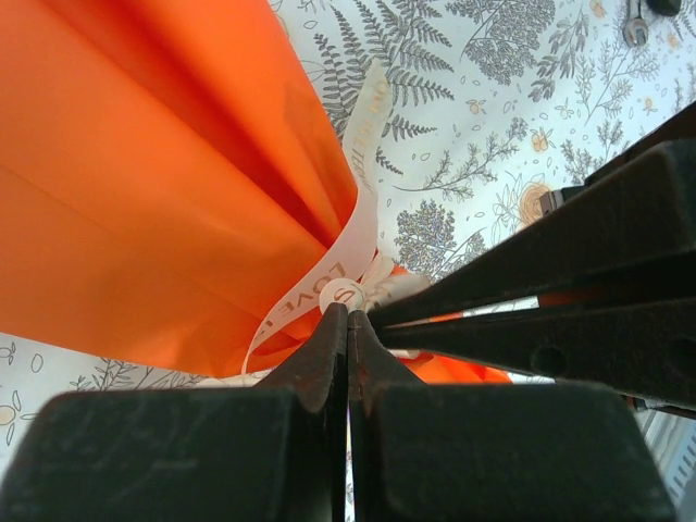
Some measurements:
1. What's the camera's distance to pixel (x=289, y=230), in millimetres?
178mm
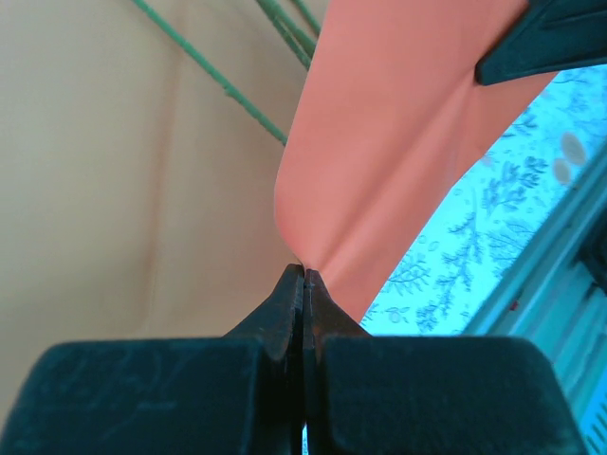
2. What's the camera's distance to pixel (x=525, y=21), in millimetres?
184mm
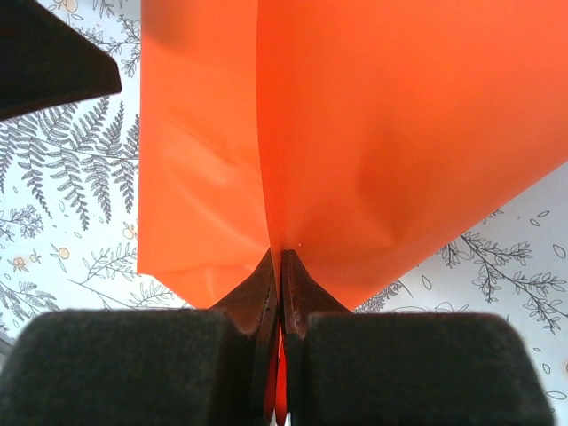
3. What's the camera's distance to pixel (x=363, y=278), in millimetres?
181mm
